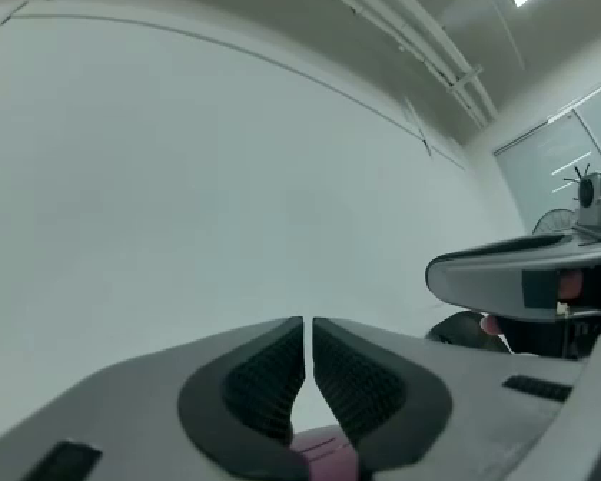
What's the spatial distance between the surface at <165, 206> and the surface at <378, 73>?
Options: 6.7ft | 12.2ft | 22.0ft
6.7ft
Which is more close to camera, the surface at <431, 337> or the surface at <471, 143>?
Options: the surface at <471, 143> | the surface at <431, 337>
the surface at <431, 337>
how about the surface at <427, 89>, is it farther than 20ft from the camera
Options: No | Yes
No
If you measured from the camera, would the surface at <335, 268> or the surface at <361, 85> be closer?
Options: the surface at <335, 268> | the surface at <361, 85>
the surface at <335, 268>
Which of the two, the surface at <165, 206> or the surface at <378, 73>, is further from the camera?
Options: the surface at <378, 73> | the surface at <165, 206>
the surface at <378, 73>
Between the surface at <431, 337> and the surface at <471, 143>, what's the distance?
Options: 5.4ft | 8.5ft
8.5ft
